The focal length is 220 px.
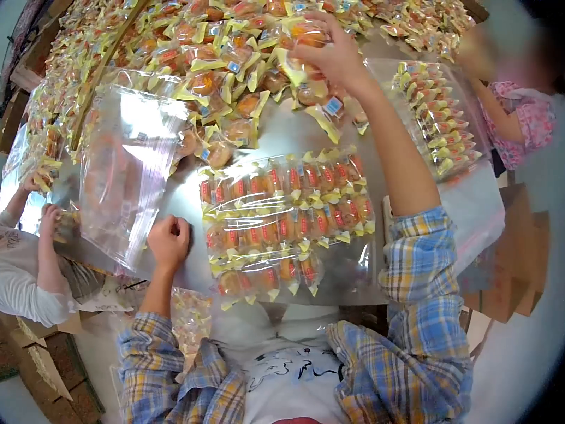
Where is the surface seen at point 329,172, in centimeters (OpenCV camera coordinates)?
(9.5, -7.8, 42.3)

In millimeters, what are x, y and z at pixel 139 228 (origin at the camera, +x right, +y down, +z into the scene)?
(-325, 39, 420)

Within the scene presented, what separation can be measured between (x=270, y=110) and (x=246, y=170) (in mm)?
188

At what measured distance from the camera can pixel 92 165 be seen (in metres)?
0.35

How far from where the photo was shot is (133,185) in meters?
0.40

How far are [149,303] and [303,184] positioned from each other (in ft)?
1.24

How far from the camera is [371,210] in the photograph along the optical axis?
0.41m

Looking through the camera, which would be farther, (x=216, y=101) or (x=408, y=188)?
(x=216, y=101)

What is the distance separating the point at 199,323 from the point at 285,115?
1.16m

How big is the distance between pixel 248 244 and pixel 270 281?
0.273ft

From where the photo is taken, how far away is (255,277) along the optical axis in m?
0.41

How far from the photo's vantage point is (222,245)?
406 millimetres

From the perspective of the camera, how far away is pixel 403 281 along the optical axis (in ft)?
0.79

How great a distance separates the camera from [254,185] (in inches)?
16.20

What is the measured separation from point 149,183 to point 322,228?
0.38 m

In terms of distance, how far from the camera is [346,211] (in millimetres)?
414

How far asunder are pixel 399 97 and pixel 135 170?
738mm

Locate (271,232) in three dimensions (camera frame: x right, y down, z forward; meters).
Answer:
(-0.020, 0.038, 0.403)

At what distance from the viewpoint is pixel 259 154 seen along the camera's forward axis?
500 millimetres
